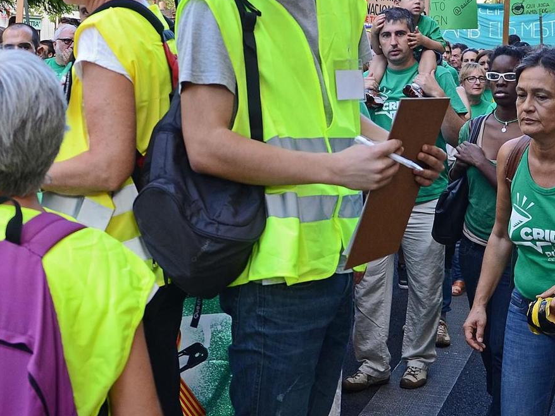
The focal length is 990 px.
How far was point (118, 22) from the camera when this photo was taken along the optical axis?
8.62ft

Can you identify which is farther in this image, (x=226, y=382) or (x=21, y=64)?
(x=226, y=382)

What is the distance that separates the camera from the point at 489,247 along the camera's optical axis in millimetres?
3951

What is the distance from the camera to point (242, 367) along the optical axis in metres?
2.45

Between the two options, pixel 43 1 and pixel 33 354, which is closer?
pixel 33 354

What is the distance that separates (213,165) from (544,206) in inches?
66.6

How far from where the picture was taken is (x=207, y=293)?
7.74ft

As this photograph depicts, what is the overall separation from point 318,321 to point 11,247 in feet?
3.27

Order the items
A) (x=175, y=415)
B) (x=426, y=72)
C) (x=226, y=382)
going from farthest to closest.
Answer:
(x=426, y=72), (x=226, y=382), (x=175, y=415)

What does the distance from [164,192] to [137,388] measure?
0.59 m

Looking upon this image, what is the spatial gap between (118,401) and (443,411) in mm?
3892

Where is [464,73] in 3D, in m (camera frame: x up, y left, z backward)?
(1.01, -1.40, -7.35)

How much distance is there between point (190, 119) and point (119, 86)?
1.17ft

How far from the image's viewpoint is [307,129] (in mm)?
2474

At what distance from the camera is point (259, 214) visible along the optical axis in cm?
236

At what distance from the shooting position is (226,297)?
2496 mm

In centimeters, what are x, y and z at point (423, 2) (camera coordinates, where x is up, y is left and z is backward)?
(160, -114, -760)

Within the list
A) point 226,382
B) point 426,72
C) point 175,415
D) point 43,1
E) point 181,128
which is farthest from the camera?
point 43,1

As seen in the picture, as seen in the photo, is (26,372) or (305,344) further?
(305,344)

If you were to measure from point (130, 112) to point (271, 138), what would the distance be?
1.39ft

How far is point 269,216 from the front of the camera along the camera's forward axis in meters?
2.39

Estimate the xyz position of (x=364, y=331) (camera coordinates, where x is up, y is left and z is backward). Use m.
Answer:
(-0.71, -0.50, -5.76)

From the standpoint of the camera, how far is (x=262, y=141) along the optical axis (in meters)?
2.36
